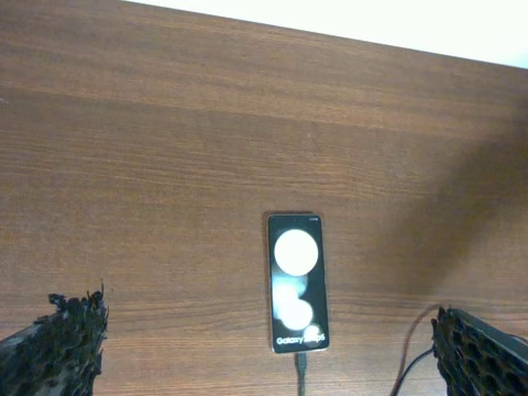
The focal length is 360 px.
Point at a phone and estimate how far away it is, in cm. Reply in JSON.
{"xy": [296, 260], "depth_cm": 44.7}
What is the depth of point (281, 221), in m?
0.455
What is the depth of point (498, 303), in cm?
50.7
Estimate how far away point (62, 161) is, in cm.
41.5
